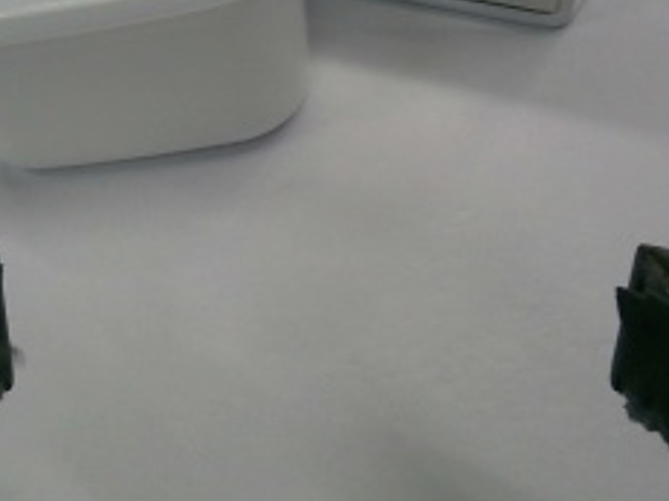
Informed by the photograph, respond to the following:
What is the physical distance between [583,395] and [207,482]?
89 mm

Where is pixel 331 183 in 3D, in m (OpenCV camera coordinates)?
(-0.001, -0.021, 0.199)

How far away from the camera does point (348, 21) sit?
250 millimetres

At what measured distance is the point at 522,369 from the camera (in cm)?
15.9

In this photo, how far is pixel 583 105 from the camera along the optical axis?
0.211 metres

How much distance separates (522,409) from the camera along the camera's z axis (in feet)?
0.503

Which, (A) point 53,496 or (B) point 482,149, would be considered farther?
(B) point 482,149

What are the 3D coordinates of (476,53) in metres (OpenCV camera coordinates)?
(0.050, -0.071, 0.231)

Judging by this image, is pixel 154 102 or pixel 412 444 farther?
pixel 154 102

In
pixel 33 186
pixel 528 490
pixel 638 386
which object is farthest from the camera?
pixel 33 186

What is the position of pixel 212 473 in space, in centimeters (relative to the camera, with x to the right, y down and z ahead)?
(-2.9, 5.2, 14.7)

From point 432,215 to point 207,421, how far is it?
0.087 meters

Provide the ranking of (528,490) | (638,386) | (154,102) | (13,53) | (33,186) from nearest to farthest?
(638,386)
(528,490)
(13,53)
(154,102)
(33,186)

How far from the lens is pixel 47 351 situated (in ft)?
0.554

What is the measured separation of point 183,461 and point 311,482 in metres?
0.031

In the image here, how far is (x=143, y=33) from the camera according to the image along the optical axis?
165 mm

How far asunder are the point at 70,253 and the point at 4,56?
62 mm

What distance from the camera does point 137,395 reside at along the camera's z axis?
0.160 m

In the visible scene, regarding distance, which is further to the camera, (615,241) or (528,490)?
(615,241)

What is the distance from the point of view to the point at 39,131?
0.614 ft

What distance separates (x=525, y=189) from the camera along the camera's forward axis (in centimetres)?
19.2

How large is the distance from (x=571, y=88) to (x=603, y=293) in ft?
0.262

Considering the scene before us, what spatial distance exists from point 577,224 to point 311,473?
0.328 feet
